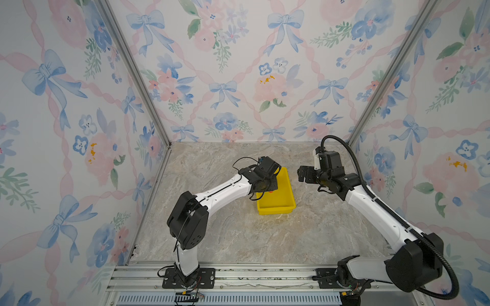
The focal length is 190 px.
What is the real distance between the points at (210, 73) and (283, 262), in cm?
92.4
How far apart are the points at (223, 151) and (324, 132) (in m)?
0.644
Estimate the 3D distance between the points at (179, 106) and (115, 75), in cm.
31.8
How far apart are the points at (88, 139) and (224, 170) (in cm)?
61.8
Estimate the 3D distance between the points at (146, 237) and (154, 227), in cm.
5.0
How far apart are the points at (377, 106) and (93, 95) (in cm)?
125.7
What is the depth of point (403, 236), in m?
0.428
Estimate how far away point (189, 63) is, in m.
0.884
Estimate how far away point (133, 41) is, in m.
0.806
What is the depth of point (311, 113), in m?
1.097
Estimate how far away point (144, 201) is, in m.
1.000
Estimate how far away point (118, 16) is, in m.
0.741
